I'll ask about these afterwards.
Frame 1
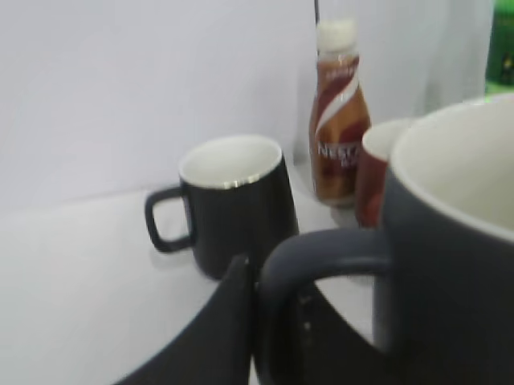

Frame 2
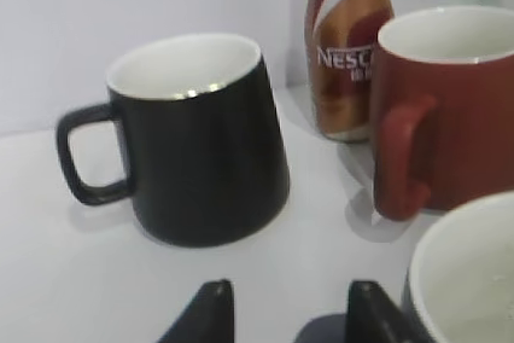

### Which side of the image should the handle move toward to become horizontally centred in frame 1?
right

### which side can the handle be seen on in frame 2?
right

